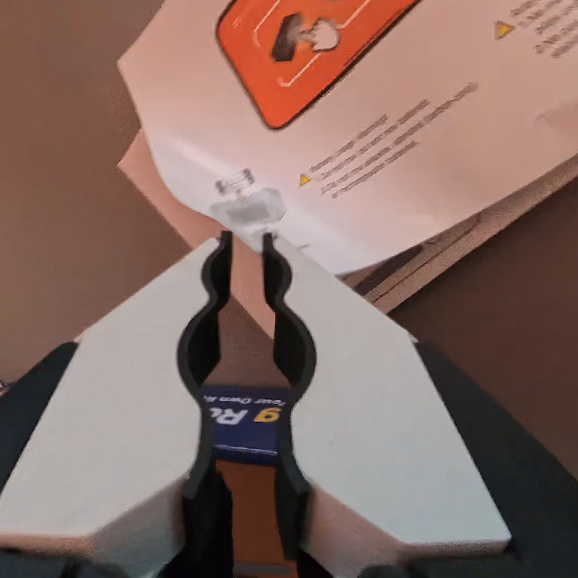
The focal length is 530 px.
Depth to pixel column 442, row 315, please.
0.207 meters.

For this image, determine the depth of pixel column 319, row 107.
0.187 meters.

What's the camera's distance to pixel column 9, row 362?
0.284 meters.

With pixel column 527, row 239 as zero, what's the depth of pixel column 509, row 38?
-0.031 meters.

